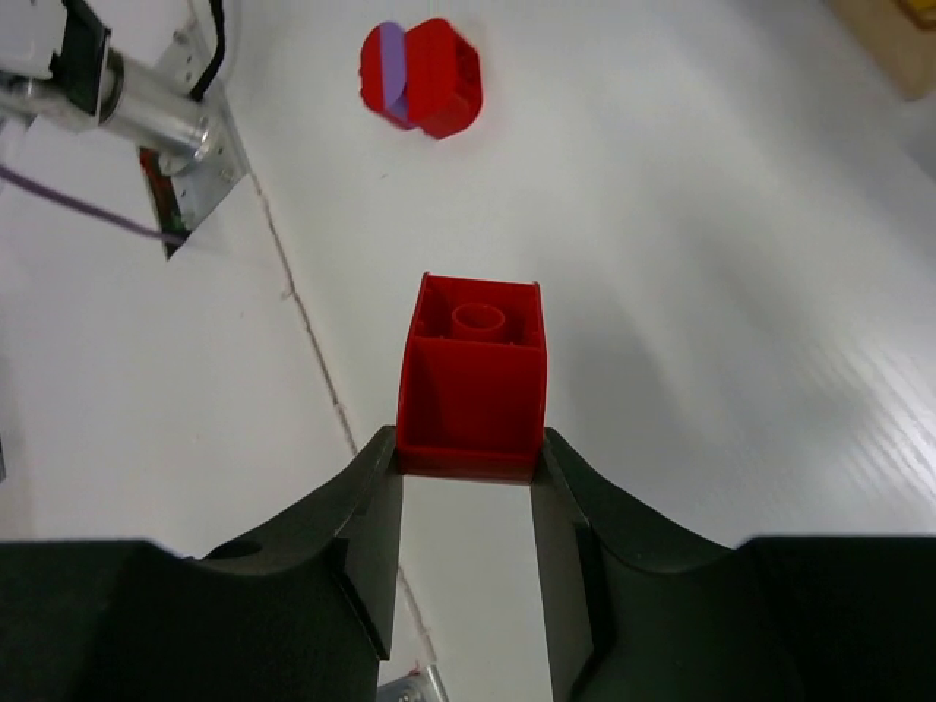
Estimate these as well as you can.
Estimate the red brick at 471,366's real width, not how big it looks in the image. 32 mm
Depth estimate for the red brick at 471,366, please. 129 mm
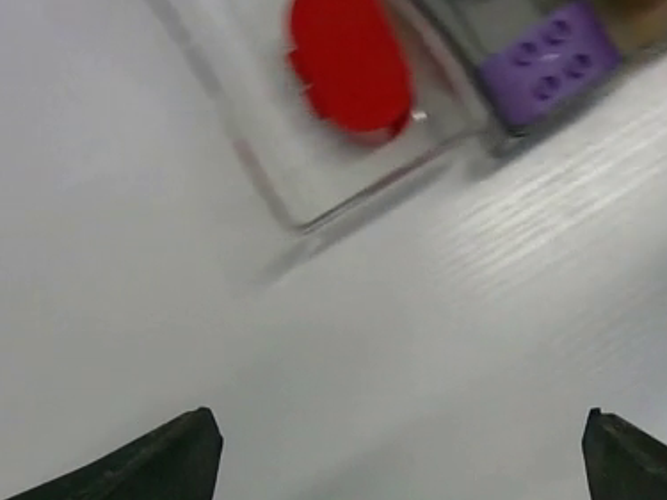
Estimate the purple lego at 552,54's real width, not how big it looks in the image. 31 mm
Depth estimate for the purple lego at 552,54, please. 283 mm
